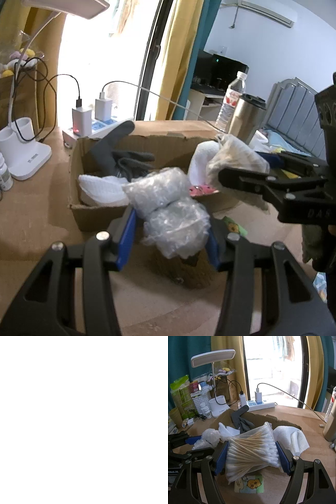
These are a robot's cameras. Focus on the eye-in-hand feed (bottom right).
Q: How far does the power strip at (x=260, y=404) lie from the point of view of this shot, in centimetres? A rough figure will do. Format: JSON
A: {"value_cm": 39}
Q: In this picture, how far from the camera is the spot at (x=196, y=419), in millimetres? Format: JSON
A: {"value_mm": 379}
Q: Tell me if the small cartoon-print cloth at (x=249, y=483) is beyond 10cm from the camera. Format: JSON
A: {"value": true}
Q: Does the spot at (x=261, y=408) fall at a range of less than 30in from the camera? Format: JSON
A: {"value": true}
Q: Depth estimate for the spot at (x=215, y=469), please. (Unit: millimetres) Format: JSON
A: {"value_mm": 62}
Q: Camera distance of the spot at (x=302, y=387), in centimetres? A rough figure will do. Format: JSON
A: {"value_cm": 90}
